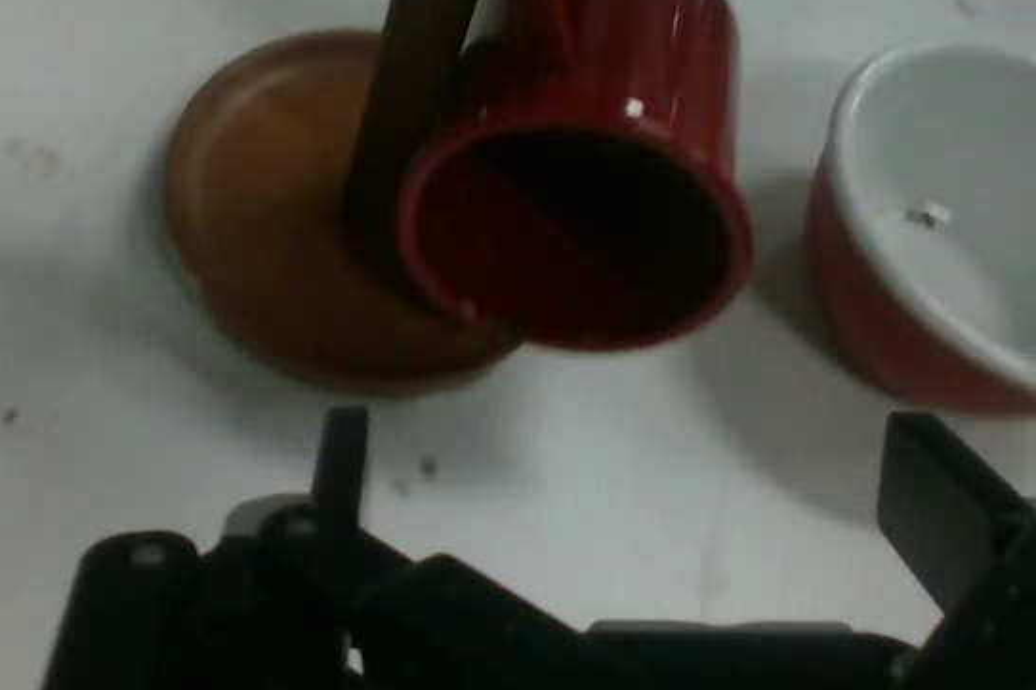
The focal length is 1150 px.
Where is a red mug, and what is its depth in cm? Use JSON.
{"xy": [575, 214], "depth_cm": 39.1}
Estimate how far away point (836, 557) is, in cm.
39.0
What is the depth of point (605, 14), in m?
0.32
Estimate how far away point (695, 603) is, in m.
0.37
